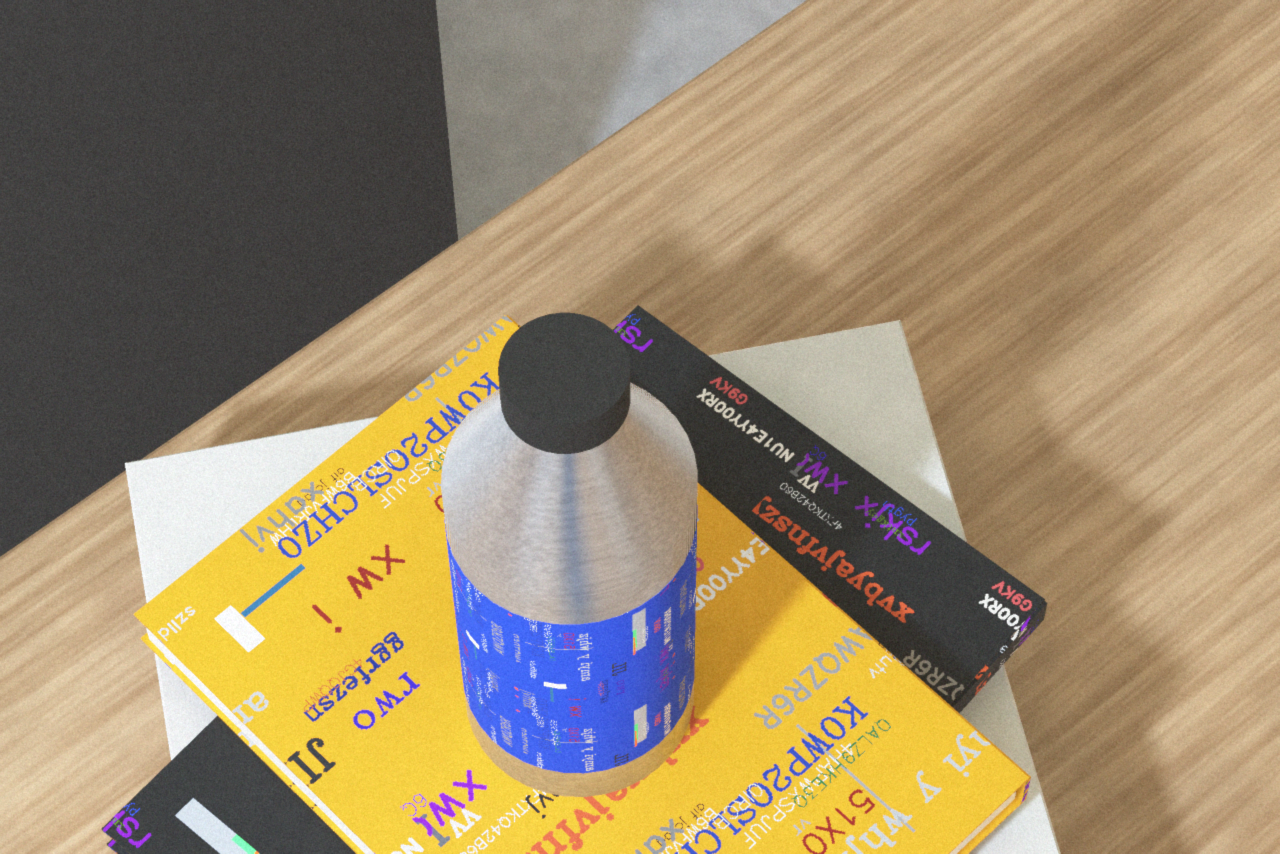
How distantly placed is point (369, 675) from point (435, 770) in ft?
0.111

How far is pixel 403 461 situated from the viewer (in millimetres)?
941

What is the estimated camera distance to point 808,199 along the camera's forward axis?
1080mm

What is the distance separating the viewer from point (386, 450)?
943mm

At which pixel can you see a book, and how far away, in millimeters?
(398,746), 896 millimeters

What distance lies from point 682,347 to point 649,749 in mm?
147

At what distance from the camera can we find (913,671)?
924 millimetres

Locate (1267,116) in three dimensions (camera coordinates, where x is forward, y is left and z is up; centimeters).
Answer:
(109.5, -20.5, 10.1)

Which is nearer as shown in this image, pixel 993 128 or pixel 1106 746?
pixel 1106 746

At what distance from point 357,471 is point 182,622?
6.6 centimetres

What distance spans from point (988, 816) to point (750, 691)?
2.84 inches

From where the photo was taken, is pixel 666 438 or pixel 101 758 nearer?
pixel 666 438

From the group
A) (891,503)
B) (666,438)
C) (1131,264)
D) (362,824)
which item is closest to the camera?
(666,438)

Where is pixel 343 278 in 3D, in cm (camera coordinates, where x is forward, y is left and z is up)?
(177.7, 15.7, 7.9)

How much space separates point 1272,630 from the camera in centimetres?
99.9

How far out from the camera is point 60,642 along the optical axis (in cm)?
99.9

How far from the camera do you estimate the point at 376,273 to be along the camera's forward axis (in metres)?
1.797

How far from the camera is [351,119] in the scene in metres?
1.674
